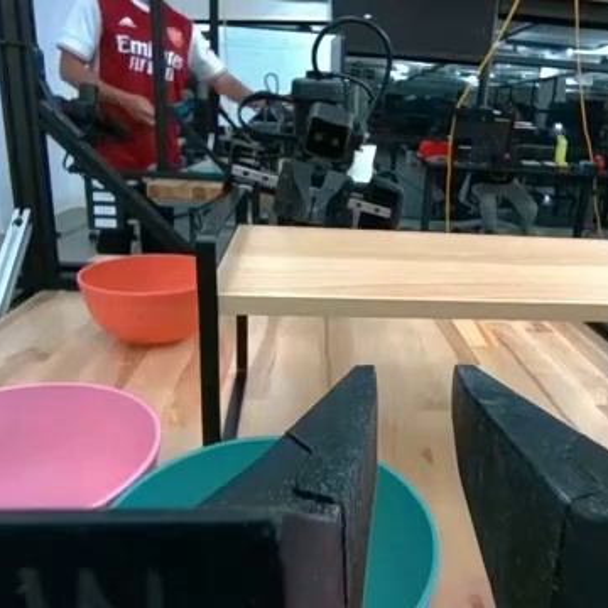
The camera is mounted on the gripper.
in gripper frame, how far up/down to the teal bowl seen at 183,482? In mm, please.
118 mm down

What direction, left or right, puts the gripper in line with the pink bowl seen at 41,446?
Left

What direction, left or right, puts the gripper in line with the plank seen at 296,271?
Left

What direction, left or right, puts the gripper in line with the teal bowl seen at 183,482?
Left

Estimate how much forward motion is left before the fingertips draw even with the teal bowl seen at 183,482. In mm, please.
123 mm

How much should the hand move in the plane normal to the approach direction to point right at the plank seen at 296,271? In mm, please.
60 mm left and 51 mm down

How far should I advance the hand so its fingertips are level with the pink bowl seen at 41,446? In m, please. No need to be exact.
0.20 m

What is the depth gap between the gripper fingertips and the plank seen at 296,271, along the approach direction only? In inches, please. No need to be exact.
10 in

